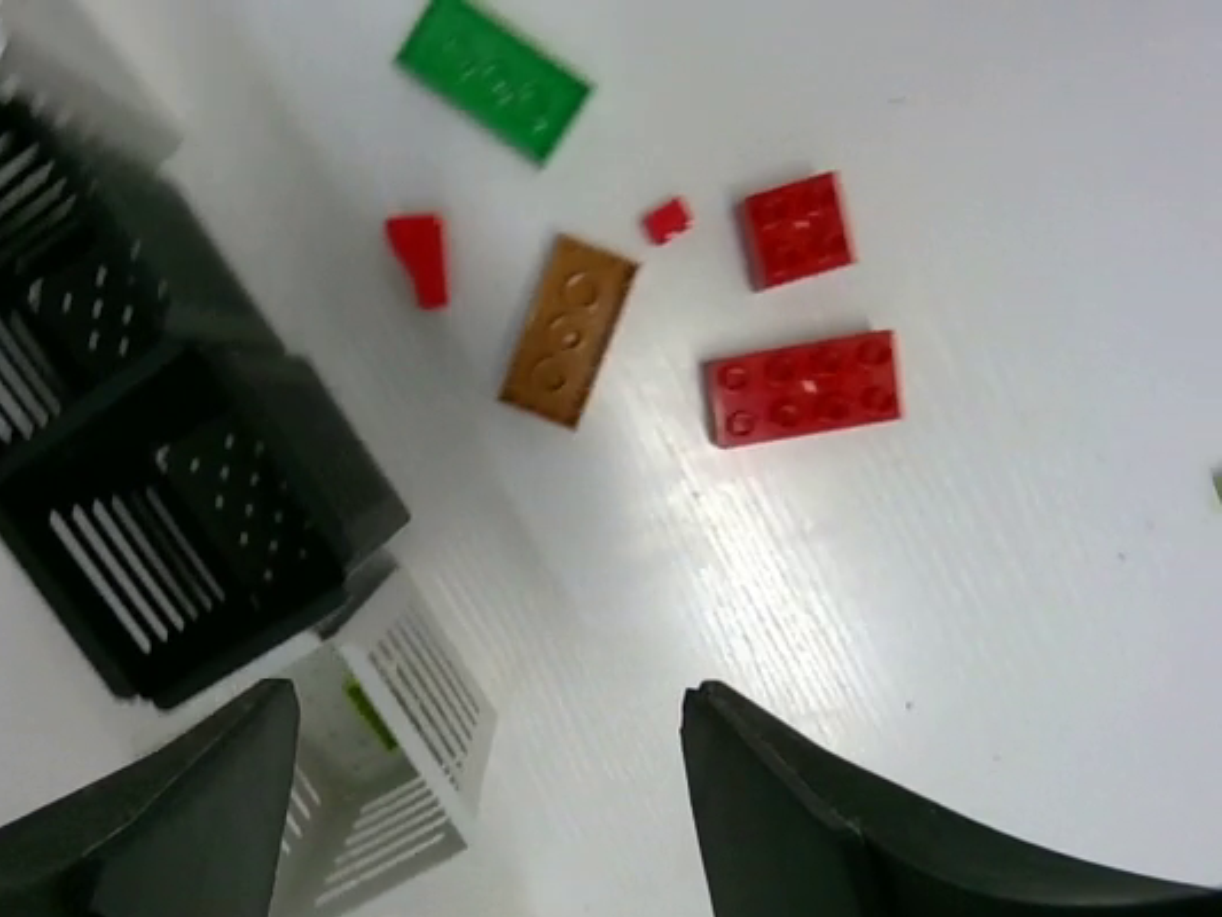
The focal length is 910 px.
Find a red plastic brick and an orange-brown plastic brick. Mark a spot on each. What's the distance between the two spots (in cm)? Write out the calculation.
Red plastic brick: pixel (833, 383), depth: about 31.3 cm
Orange-brown plastic brick: pixel (588, 280), depth: about 32.4 cm
Gap in the image plane: about 9.3 cm
Depth gap = 32.4 - 31.3 = 1.1 cm
Distance = sqrt(gap in the image plane^2 + depth gap^2) = sqrt(9.3^2 + 1.1^2) = 9.4 cm
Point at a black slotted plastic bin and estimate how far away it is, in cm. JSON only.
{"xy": [196, 516], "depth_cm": 35.5}
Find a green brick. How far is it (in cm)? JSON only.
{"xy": [459, 51], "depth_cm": 31.0}
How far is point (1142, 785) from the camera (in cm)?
35.1
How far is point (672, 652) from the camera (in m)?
0.355
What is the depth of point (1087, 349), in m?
0.321
